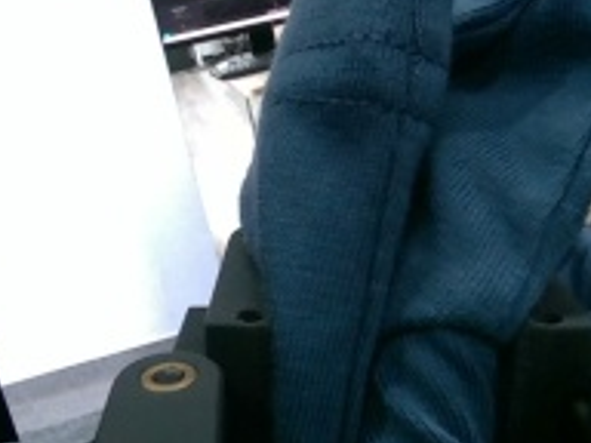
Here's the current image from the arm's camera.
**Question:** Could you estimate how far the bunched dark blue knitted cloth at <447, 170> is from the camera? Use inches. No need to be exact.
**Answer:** That's 3 inches.

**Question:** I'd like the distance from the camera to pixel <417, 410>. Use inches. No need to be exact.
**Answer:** 3 inches.

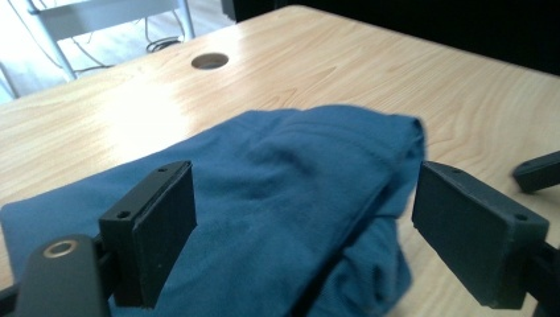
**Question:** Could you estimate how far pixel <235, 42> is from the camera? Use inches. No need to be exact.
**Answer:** That's 17 inches.

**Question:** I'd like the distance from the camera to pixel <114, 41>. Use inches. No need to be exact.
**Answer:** 83 inches.

